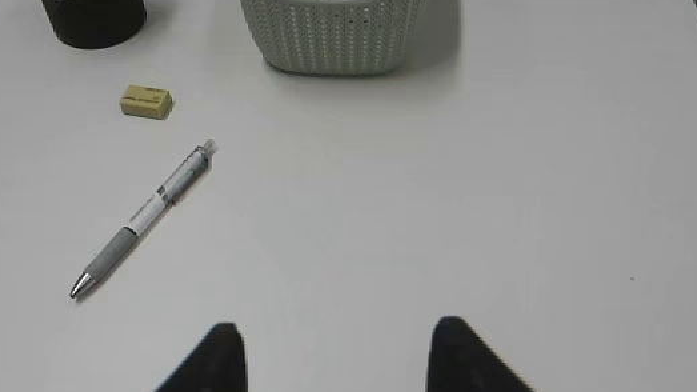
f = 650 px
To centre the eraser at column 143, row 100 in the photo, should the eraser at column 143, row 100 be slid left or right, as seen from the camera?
right
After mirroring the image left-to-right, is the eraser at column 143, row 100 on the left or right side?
right
